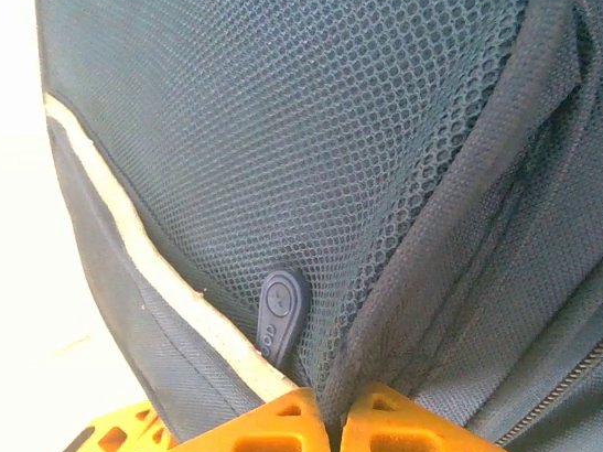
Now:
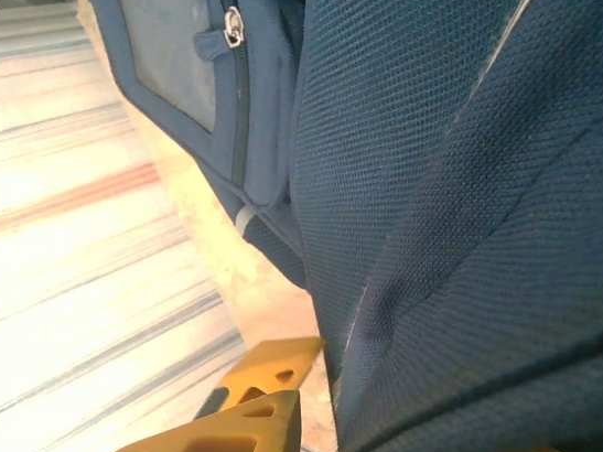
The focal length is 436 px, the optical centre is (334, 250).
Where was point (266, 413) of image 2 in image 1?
on the gripper
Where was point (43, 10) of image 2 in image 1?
out of view
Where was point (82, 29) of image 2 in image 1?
out of view
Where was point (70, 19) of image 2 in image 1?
out of view
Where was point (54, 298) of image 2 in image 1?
out of view
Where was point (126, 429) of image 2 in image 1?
out of view
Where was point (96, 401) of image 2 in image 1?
out of view
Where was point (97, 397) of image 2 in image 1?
out of view
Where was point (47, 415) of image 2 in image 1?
out of view
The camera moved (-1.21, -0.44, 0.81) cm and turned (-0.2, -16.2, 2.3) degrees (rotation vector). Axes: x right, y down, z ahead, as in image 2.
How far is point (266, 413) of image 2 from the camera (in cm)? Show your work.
Same point in image 1: it moves with the camera, so can't triangulate
Depth by eye ≈ 8.0 cm
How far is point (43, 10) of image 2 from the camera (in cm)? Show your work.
Same point in image 1: out of view, so can't triangulate
Depth by eye ≈ 63.0 cm
